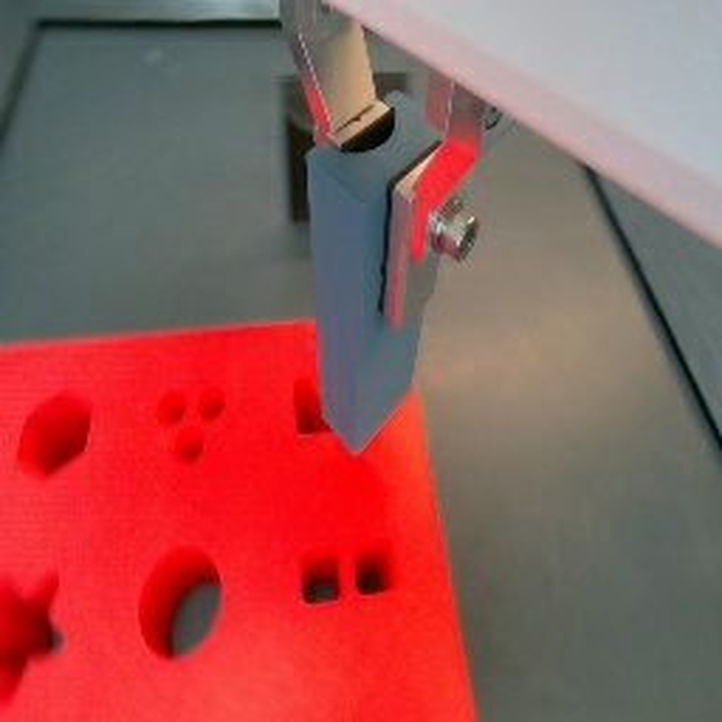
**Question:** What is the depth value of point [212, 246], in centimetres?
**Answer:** 35 centimetres

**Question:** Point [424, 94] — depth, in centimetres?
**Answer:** 45 centimetres

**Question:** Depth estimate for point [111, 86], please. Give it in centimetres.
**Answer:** 42 centimetres

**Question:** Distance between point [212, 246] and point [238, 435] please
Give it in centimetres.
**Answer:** 16 centimetres

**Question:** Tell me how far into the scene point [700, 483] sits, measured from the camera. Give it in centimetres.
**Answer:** 29 centimetres

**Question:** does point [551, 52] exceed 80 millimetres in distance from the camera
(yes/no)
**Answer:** no

